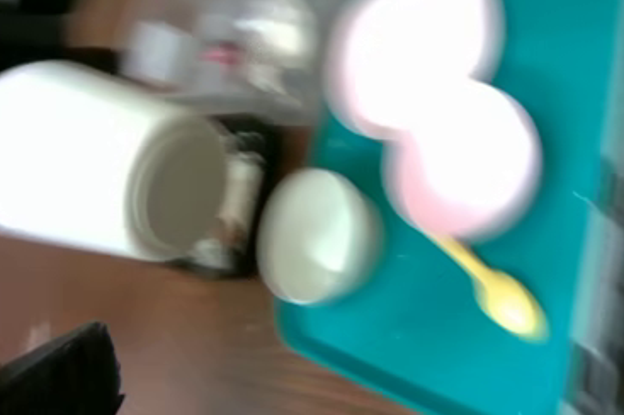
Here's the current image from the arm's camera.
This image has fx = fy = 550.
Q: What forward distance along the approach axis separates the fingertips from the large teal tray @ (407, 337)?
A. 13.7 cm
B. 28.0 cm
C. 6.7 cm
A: B. 28.0 cm
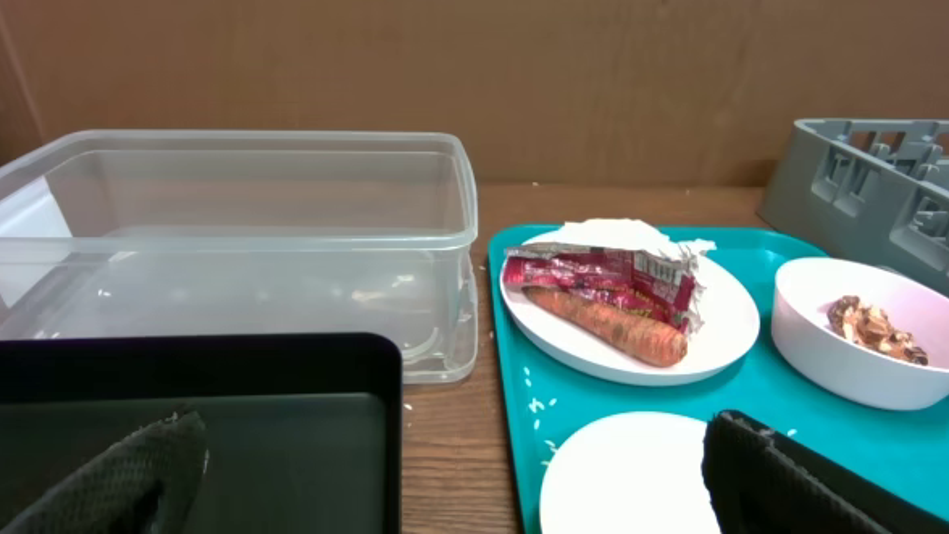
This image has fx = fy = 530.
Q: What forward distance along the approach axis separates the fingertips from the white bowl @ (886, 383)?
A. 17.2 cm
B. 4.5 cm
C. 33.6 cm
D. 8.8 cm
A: A. 17.2 cm
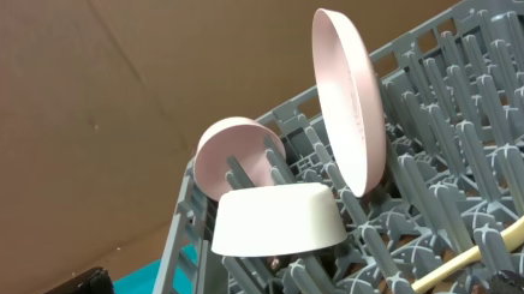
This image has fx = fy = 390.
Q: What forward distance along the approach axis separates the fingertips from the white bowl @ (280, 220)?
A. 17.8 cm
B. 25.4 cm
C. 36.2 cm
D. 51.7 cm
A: A. 17.8 cm
